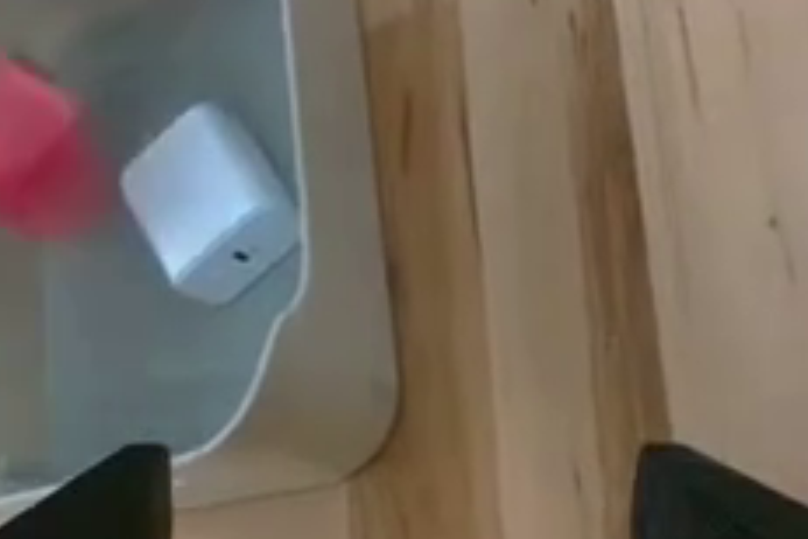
From the camera's view, which side of the white cube at <215, 201> should you push, right or left, to slide it away from the pink cube at <5, 141>?

left

Scanning the photo from the right edge inward, does the white cube at <215, 201> show up later than the pink cube at <5, 141>?

no

